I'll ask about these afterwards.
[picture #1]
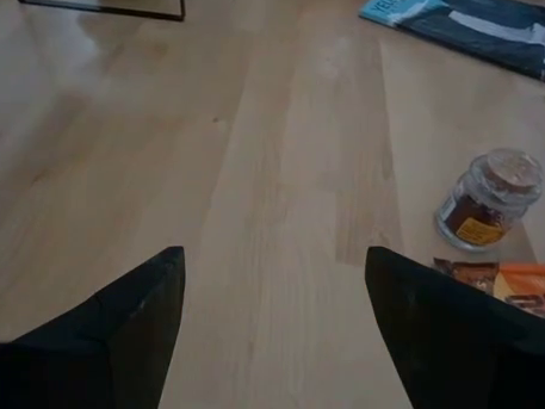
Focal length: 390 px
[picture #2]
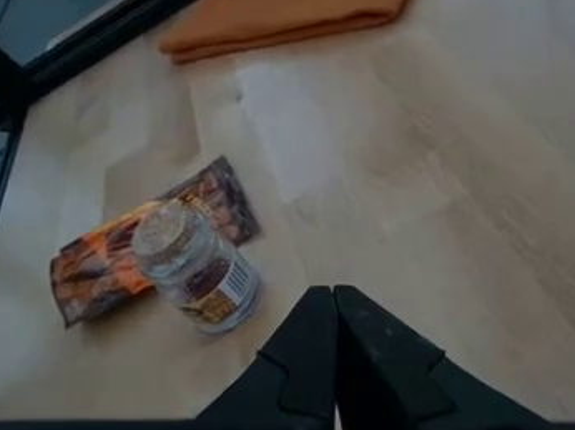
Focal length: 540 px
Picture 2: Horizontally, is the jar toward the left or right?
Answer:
left
